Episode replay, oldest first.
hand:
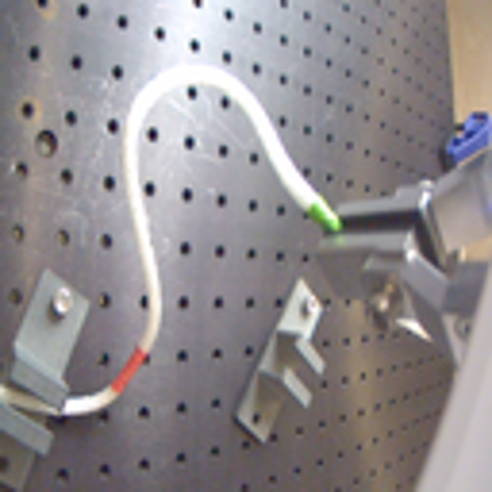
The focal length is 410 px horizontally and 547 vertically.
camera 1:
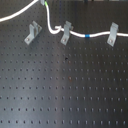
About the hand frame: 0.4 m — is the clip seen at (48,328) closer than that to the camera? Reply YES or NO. YES.
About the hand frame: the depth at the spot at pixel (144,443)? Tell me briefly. The camera is 0.225 m from the spot at pixel (144,443).
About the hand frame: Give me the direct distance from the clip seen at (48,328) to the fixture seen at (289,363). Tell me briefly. I'd say 0.161 m.
